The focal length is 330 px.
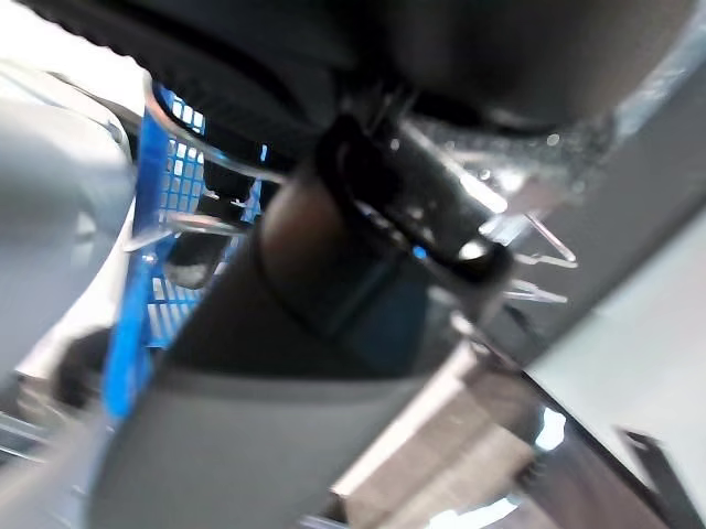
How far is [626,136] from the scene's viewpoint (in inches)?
17.12

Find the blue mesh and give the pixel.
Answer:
(167, 209)

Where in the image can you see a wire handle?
(209, 220)

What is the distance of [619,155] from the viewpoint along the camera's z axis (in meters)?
0.442
